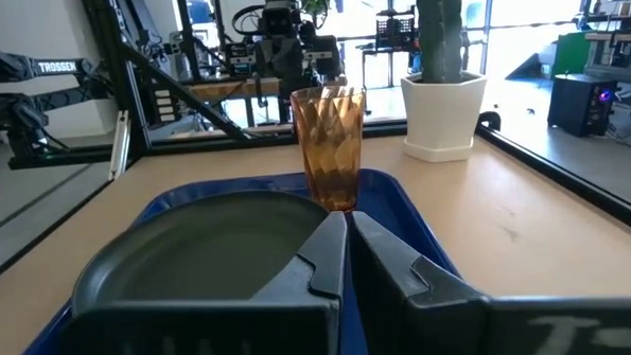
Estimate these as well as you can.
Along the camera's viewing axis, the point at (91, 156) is 31.2 in out.
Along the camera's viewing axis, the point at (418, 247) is 15.0 in out.
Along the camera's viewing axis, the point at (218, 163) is 28.2 in out.
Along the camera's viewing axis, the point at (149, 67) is 27.6 in out.
